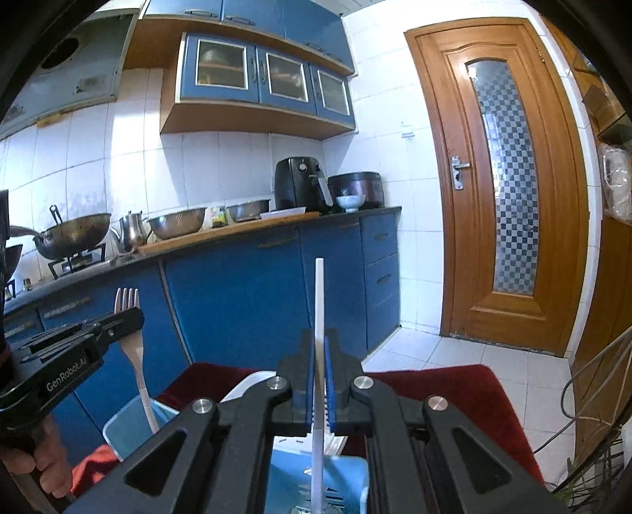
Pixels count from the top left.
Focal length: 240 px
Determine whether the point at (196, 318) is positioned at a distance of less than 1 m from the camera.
yes
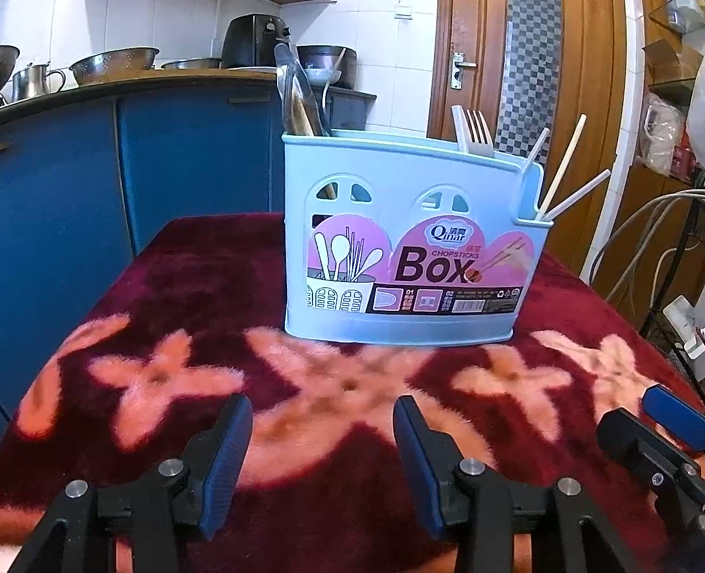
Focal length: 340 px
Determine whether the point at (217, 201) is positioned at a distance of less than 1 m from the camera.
yes
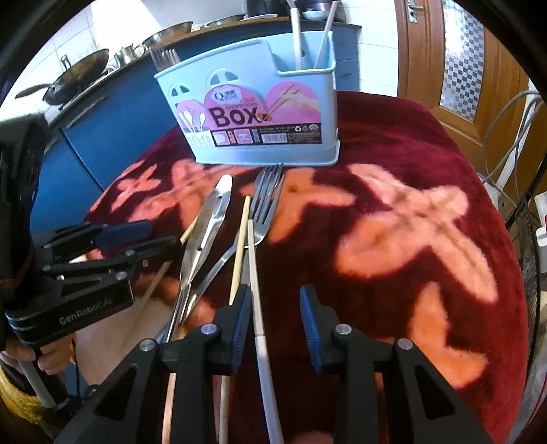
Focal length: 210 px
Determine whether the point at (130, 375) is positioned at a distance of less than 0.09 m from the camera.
yes
